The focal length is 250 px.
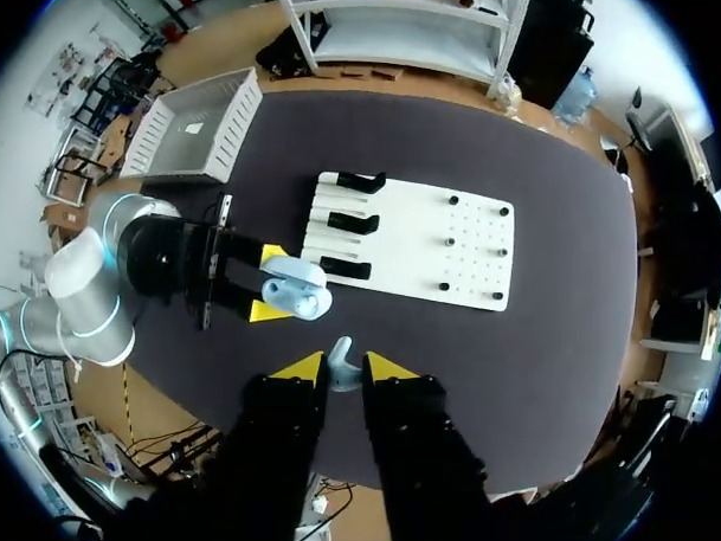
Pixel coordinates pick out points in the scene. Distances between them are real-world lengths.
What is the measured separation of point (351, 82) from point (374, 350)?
1.525 meters

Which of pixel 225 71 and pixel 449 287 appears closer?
pixel 449 287

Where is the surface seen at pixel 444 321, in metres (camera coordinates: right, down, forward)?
(0.114, 0.069, 0.322)

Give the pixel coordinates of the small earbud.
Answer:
(341, 362)

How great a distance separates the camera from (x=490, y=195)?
33.0cm

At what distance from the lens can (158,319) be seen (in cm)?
37.4

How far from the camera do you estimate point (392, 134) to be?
35.7 cm

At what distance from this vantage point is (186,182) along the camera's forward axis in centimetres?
39.6

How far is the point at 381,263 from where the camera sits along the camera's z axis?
33.1 cm

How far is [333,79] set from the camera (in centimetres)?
122.2

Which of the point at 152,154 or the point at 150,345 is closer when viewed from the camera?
the point at 150,345

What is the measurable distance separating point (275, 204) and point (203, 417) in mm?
423

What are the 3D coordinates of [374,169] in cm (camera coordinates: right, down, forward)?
(2.2, -15.0, 35.4)

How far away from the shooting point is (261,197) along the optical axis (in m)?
0.371

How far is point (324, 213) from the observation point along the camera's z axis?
347mm

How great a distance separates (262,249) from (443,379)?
0.942 ft

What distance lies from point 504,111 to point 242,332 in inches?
63.91

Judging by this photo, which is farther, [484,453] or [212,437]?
[212,437]
